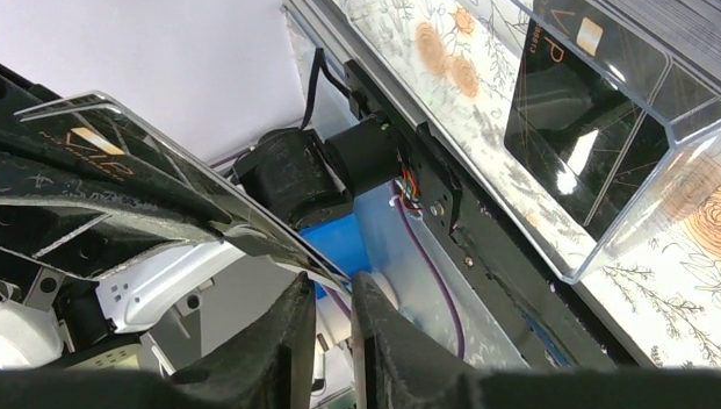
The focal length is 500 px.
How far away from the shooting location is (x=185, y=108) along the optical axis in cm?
71.5

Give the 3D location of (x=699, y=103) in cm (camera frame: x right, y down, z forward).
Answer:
(8.7, -2.6, 13.3)

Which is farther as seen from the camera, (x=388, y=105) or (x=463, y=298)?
(x=463, y=298)

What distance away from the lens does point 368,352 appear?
8.7cm

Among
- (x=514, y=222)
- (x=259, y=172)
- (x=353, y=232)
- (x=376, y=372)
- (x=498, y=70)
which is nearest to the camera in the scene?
(x=376, y=372)

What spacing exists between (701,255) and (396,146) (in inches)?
11.06

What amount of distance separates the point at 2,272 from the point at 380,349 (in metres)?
0.17

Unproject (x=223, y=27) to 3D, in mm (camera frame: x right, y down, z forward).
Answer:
(-181, -234, 657)

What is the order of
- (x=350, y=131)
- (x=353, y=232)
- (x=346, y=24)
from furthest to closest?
(x=353, y=232), (x=346, y=24), (x=350, y=131)

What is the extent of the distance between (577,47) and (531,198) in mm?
169

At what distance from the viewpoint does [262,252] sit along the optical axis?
0.552ft

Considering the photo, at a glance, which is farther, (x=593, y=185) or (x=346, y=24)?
(x=346, y=24)

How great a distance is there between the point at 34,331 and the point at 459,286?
0.39 meters

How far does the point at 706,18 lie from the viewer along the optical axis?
0.497 feet

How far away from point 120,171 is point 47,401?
4.70 inches

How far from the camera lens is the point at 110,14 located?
57.1 centimetres

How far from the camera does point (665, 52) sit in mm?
143

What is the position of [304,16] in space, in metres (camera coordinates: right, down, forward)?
(-0.068, -0.227, 0.608)

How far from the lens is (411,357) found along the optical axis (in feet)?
0.27

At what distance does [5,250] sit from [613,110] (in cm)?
21.1

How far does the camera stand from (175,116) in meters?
0.72

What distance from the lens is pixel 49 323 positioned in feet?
1.39

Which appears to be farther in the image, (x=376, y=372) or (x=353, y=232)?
(x=353, y=232)
